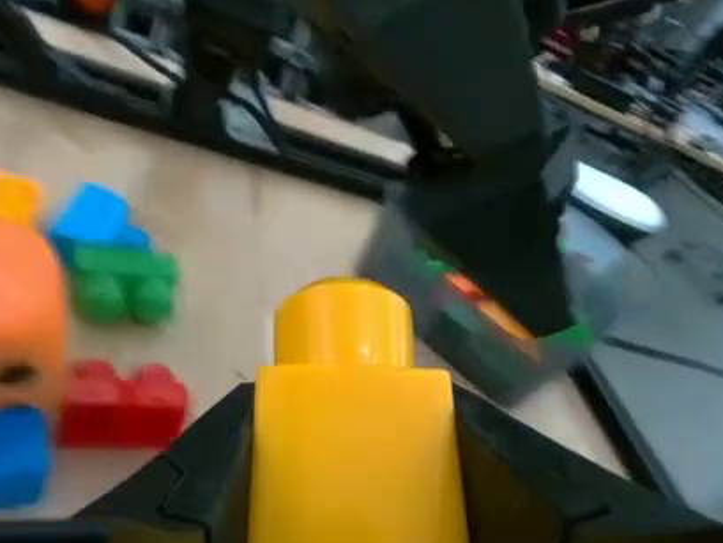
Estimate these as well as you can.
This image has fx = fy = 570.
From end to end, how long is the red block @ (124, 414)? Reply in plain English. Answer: Measured along its longest side, the red block @ (124, 414) is about 6.0 cm.
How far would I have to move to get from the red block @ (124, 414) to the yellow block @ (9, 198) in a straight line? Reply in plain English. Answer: The straight-line distance between the red block @ (124, 414) and the yellow block @ (9, 198) is 17.9 cm.
